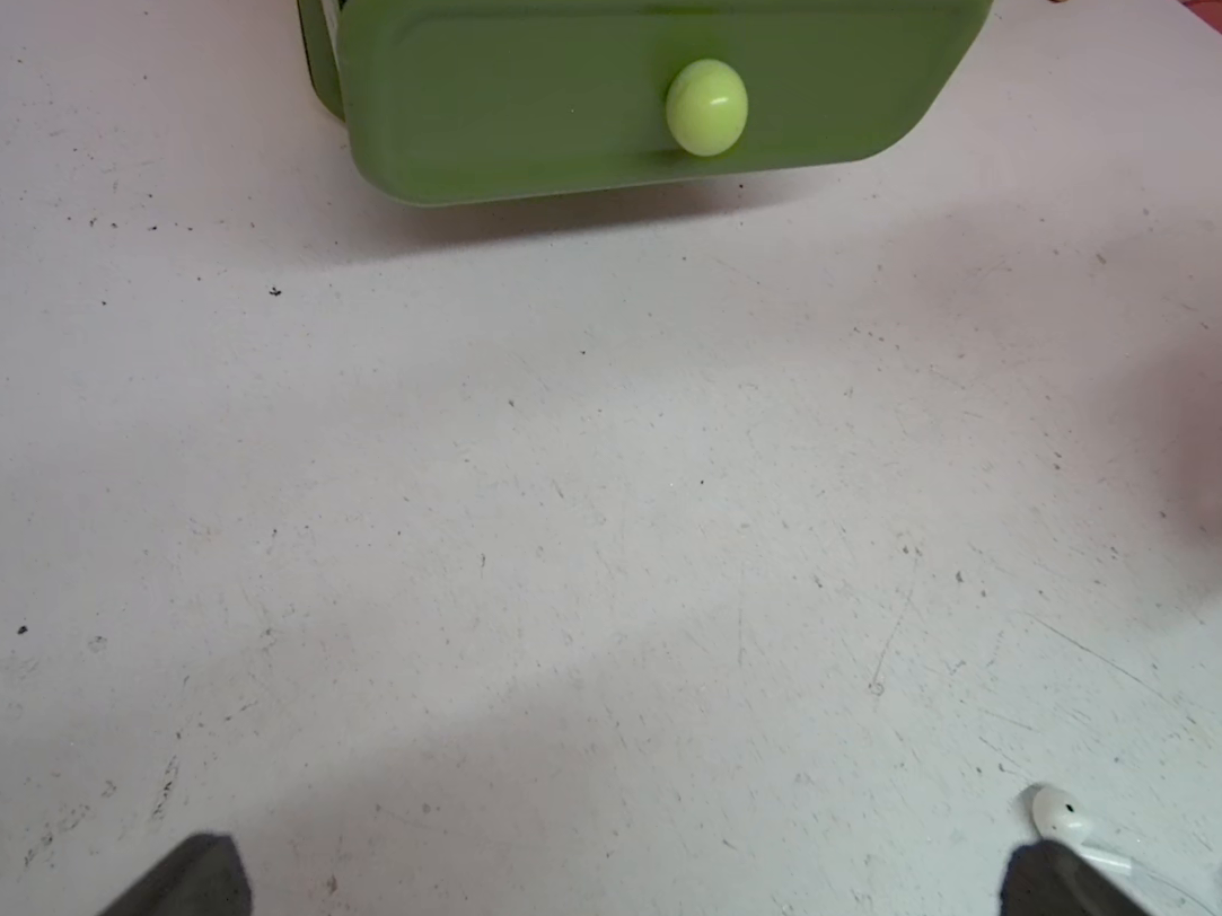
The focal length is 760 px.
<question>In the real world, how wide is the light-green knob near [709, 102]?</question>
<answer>2.3 cm</answer>
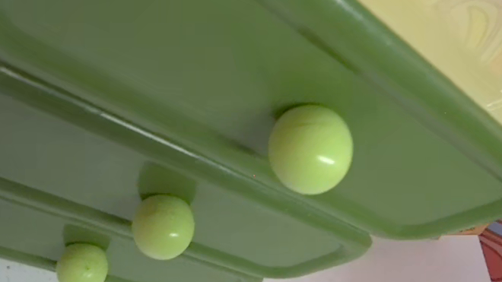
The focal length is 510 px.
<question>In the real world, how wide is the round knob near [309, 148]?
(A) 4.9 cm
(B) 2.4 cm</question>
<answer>(B) 2.4 cm</answer>
